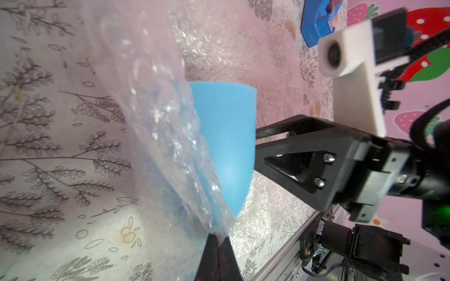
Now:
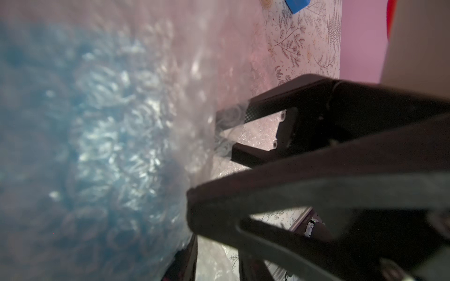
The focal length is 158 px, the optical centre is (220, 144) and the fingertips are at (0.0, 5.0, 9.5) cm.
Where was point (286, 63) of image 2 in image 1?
[303, 85]
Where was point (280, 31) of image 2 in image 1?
[300, 61]
